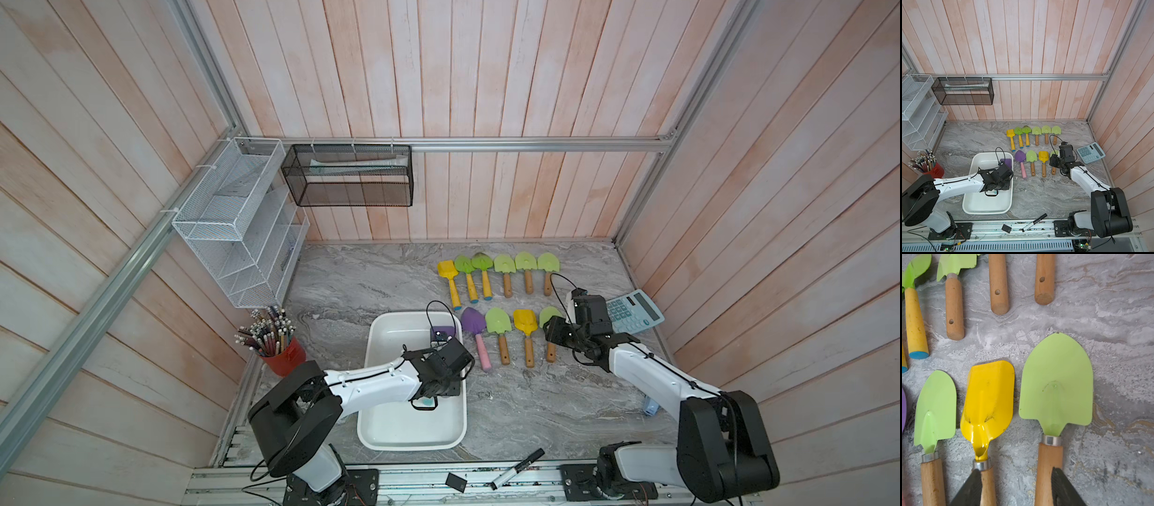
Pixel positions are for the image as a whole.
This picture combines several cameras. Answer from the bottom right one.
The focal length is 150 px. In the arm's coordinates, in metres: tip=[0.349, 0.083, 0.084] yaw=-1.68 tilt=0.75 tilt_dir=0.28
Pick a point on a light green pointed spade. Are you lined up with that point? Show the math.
Light green pointed spade: pixel (1056, 383)
Going straight down, the gripper lands at: (1037, 461)
Gap right in the image: about 0.020 m
Gap up in the image: about 0.070 m
Image right, in the arm's axes = (cos(yaw), sin(yaw)) = (cos(-1.68), sin(-1.68)) = (-0.109, -0.994)
Image up, in the arm's axes = (-sin(yaw), cos(yaw)) = (0.994, -0.109)
Move = gap right * image right + gap up * image up = 0.020 * (-0.109, -0.994) + 0.070 * (0.994, -0.109) = (0.067, -0.028) m
New position = tip + move = (0.349, 0.083) + (0.067, -0.028) = (0.416, 0.055) m
Length of the move = sqrt(0.067^2 + (-0.028)^2) = 0.073 m
Lined up (within 0.02 m)? 0.073 >= 0.02, so no
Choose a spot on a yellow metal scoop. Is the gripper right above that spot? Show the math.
Yellow metal scoop: pixel (988, 395)
Going straight down, the gripper lands at: (1037, 461)
Gap right in the image: about -0.055 m
Gap up in the image: about 0.061 m
Image right, in the arm's axes = (cos(yaw), sin(yaw)) = (cos(-1.68), sin(-1.68)) = (-0.109, -0.994)
Image up, in the arm's axes = (-sin(yaw), cos(yaw)) = (0.994, -0.109)
Move = gap right * image right + gap up * image up = -0.055 * (-0.109, -0.994) + 0.061 * (0.994, -0.109) = (0.067, 0.048) m
New position = tip + move = (0.349, 0.083) + (0.067, 0.048) = (0.416, 0.131) m
Length of the move = sqrt(0.067^2 + 0.048^2) = 0.082 m
Lined up (within 0.02 m)? 0.082 >= 0.02, so no
